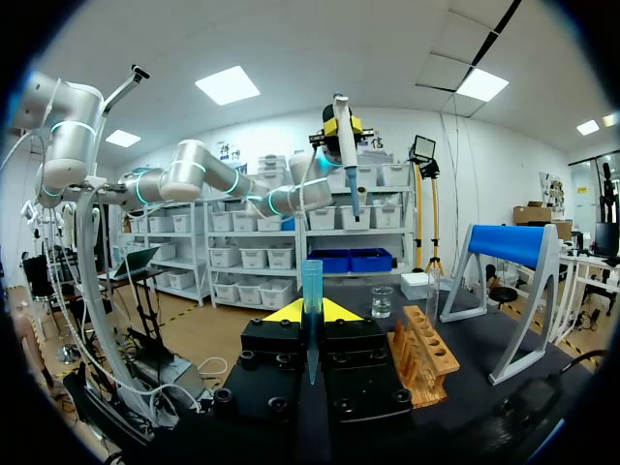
Pixel <176, 162> is at a depth of 0.49 m.
Pixel <331, 238> is at a depth of 2.54 m.
Pixel <317, 390> is at a depth of 0.27 m.
Pixel <397, 225> is at a depth of 1.93 m.
Pixel <450, 153> is at a depth of 2.26 m.
